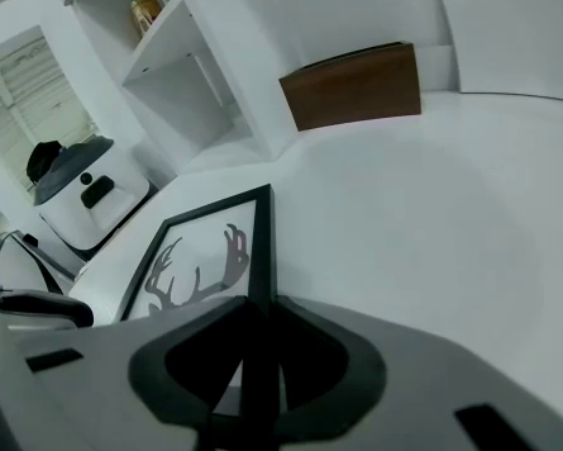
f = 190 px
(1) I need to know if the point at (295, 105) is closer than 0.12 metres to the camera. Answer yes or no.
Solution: No
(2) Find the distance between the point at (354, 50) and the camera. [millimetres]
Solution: 269
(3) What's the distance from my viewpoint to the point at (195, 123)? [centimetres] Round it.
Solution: 41
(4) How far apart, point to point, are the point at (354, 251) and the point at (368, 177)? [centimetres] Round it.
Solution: 8
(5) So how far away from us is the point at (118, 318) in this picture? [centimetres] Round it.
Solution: 14
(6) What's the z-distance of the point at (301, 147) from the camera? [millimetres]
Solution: 265
